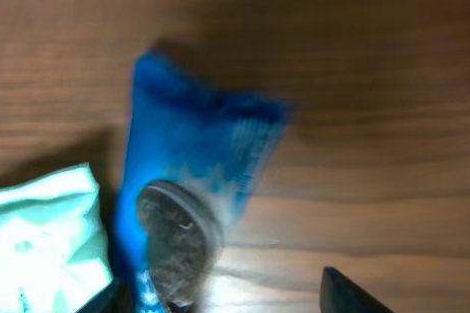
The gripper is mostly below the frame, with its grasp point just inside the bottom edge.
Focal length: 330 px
* **the mint-green sachet side relative to gripper (left/right):** left
* **remaining gripper advance to the mint-green sachet (mm):** 31
